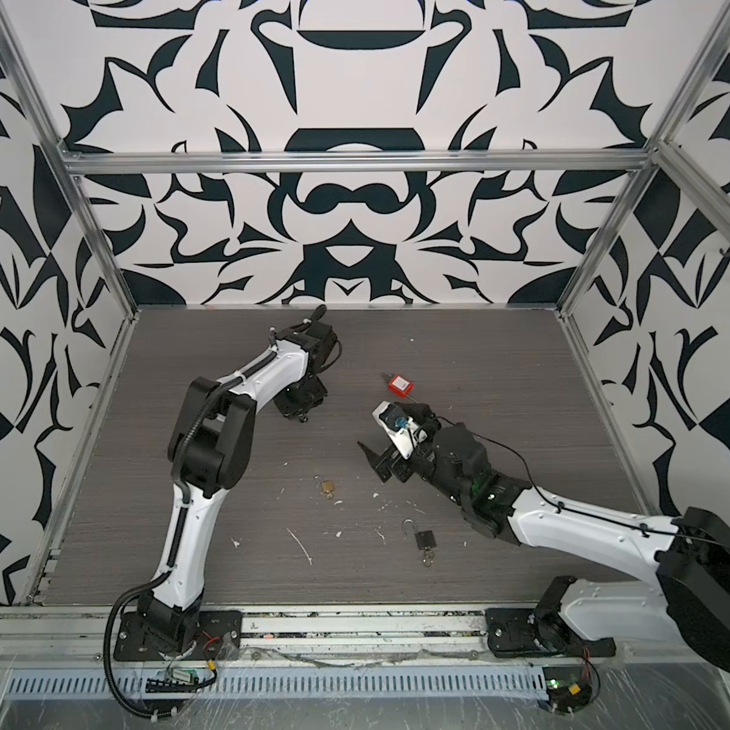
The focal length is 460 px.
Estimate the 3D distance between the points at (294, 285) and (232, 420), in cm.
71.6
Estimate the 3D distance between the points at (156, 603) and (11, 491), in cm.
47.2
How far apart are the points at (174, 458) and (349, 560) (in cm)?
41.0
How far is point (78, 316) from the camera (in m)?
1.05
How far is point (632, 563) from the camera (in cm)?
48.4
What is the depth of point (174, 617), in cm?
64.0
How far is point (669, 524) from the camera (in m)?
0.48
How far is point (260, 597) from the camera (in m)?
0.80
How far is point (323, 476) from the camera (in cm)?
93.4
